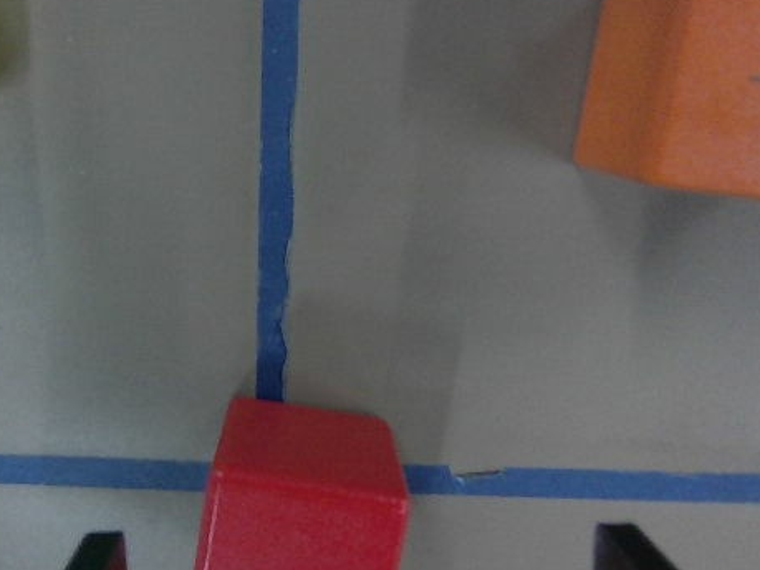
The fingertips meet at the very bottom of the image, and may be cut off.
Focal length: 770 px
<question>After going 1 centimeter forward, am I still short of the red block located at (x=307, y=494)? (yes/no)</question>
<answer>Yes.</answer>
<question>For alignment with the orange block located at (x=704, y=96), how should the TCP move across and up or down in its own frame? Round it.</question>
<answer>Right 7 centimeters, then up 9 centimeters.</answer>
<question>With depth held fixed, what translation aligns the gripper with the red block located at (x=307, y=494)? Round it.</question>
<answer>Left 1 centimeter, then up 0 centimeters.</answer>
